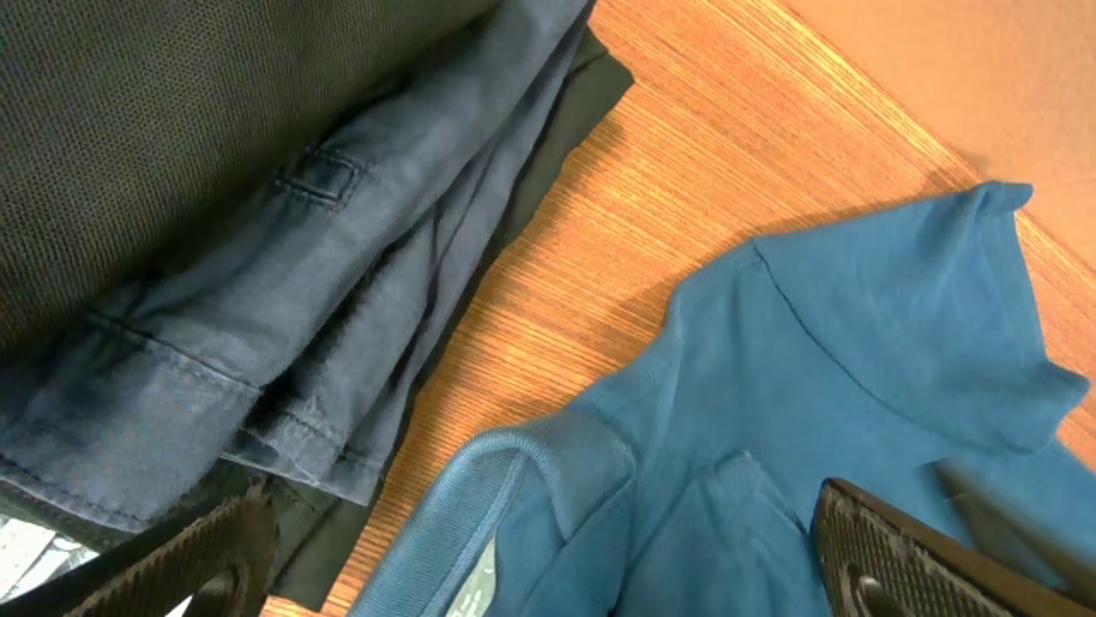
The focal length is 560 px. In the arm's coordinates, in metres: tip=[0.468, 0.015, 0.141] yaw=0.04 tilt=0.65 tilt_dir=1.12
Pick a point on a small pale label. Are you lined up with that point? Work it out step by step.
Small pale label: at (476, 590)
Spot straight below the gripper: (424, 423)
Offset right in the picture ≈ 0.023 m
Offset up in the picture ≈ -0.069 m
Picture right, in the arm's axes = (cos(yaw), sin(yaw)) = (cos(0.04), sin(0.04)) = (0.999, 0.040)
Picture up, in the arm's axes = (-sin(yaw), cos(yaw)) = (-0.040, 0.999)
Move = offset right · picture right + offset up · picture up = 0.023 · (0.999, 0.040) + (-0.069) · (-0.040, 0.999) = (0.026, -0.068) m
Target = tip + move = (0.468, 0.015) + (0.026, -0.068) = (0.494, -0.053) m
Length of the move = √(0.026² + (-0.068)²) = 0.073 m
Lined up (within 0.02 m)? 0.073 ≥ 0.02, so no
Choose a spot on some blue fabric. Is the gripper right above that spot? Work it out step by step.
Blue fabric: at (846, 362)
Spot straight below the gripper: (424, 423)
Offset right in the picture ≈ 0.233 m
Offset up in the picture ≈ 0.029 m
Picture right, in the arm's axes = (cos(yaw), sin(yaw)) = (cos(0.04), sin(0.04)) = (0.999, 0.040)
Picture up, in the arm's axes = (-sin(yaw), cos(yaw)) = (-0.040, 0.999)
Move = offset right · picture right + offset up · picture up = 0.233 · (0.999, 0.040) + 0.029 · (-0.040, 0.999) = (0.232, 0.038) m
Target = tip + move = (0.468, 0.015) + (0.232, 0.038) = (0.700, 0.053) m
Length of the move = √(0.232² + 0.038²) = 0.235 m
Lined up (within 0.02 m)? 0.235 ≥ 0.02, so no
